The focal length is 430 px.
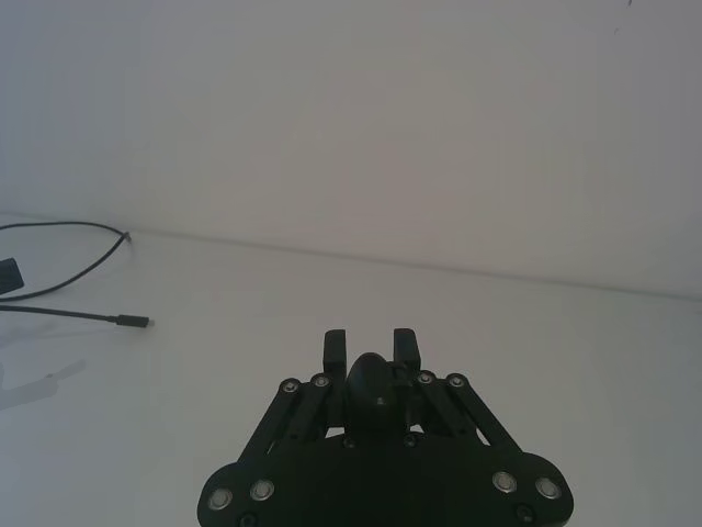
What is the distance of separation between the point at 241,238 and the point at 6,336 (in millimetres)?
302

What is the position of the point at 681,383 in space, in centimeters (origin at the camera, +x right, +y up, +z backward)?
(31.2, -11.4, -40.6)

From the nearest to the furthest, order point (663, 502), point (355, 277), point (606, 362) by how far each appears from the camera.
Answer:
point (663, 502), point (606, 362), point (355, 277)

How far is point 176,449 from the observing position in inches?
12.71

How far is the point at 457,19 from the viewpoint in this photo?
450 millimetres

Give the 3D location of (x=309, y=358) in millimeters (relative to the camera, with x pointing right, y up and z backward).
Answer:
(-41, -90, -410)

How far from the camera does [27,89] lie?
0.578 metres

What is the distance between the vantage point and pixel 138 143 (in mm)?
590

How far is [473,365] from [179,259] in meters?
0.374

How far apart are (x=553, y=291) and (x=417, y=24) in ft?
1.132

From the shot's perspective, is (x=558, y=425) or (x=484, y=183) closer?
(x=558, y=425)

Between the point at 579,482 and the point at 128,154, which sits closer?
the point at 579,482

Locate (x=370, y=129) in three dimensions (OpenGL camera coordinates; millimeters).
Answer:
(21, 164, -525)

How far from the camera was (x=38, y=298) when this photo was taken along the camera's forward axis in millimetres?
467

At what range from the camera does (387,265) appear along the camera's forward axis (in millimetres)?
556

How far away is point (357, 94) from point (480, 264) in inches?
10.81

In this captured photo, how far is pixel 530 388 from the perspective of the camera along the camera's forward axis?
15.45 inches

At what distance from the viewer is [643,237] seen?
53.1 centimetres

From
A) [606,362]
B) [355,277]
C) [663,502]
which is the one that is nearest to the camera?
[663,502]

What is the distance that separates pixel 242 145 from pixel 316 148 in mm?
100

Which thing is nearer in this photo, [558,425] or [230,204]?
[558,425]

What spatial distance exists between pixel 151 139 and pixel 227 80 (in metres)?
0.145

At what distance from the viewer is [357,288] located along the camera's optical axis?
1.669ft
